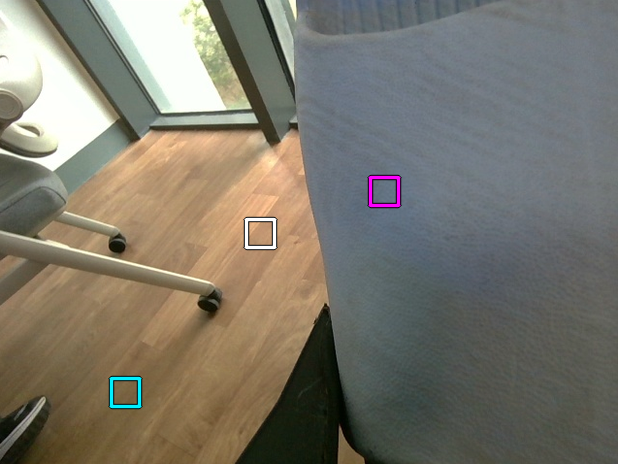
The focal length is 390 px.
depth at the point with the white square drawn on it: 105.4cm
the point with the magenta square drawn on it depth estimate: 6.8cm
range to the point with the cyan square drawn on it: 80.4cm
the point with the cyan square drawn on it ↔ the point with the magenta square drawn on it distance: 90.8cm
